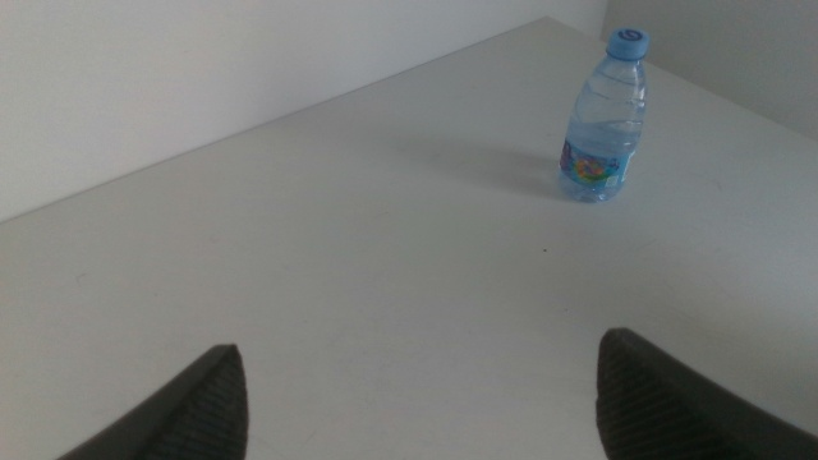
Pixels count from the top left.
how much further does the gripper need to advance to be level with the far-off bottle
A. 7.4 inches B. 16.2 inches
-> B
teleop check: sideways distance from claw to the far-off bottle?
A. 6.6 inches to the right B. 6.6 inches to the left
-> A
